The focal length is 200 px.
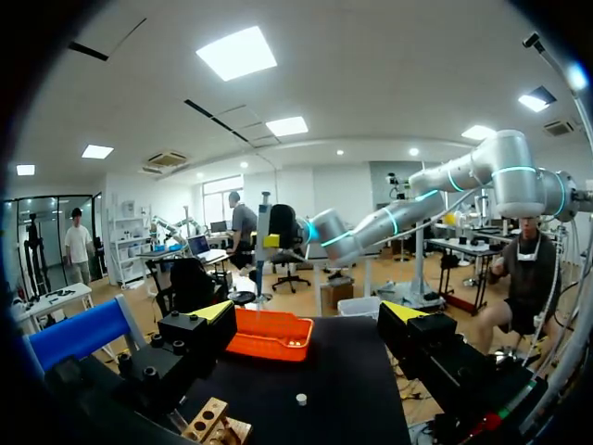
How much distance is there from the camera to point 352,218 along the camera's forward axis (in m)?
5.213

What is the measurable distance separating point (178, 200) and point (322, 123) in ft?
15.677

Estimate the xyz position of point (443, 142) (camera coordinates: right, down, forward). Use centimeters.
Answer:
(299.7, -194.7, 318.3)

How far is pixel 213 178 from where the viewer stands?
544.5 centimetres

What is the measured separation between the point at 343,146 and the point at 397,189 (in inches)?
88.56

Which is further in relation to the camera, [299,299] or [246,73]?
[299,299]

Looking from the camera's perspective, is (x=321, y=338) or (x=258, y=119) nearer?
(x=321, y=338)

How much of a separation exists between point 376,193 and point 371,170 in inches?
26.50

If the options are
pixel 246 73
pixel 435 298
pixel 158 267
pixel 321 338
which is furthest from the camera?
pixel 435 298

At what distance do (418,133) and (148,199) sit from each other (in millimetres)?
6424

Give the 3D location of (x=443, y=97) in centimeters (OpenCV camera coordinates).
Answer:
(184.9, -180.0, 168.1)

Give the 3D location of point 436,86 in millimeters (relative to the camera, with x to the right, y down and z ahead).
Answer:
(1599, -1769, 1489)

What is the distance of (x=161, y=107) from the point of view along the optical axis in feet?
5.004

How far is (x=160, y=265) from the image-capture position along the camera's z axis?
1064 mm

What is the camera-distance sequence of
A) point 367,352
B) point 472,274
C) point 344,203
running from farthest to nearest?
point 344,203
point 472,274
point 367,352

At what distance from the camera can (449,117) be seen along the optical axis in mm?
2143

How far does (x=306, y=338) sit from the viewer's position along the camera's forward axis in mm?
569

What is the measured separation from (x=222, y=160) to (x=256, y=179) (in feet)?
5.182

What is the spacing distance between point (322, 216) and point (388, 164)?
5315mm

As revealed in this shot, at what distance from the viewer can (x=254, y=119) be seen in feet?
8.265

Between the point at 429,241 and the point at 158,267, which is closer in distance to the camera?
the point at 158,267

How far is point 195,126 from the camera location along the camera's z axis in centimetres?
231.1

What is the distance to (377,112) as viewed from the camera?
246.7cm
